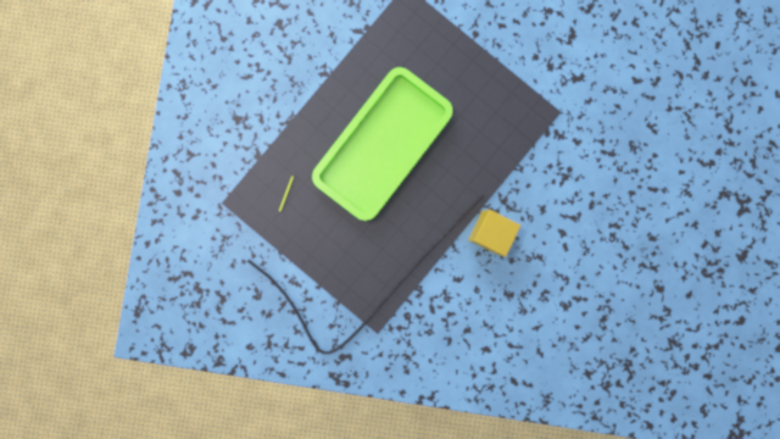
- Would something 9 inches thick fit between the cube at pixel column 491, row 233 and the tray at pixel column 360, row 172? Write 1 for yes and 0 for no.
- 0
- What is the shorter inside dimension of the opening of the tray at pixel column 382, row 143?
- 3 inches
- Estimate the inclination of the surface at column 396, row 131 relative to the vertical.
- 90 degrees
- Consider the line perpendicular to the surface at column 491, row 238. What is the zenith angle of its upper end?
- 0 degrees
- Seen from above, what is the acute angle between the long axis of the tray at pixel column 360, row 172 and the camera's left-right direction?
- 52 degrees
